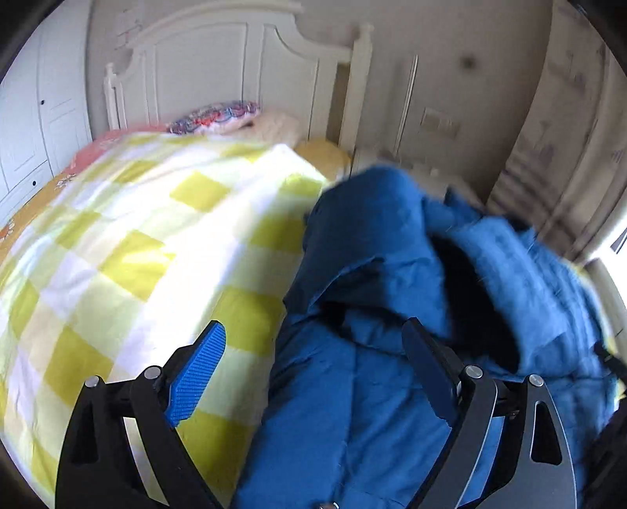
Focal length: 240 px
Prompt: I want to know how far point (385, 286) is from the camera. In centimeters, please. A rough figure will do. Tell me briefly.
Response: Somewhere near 15 cm.

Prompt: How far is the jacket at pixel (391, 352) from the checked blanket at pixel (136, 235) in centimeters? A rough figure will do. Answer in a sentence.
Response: They're about 24 cm apart.

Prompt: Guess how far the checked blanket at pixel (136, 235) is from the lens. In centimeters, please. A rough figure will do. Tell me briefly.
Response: 19 cm, roughly.

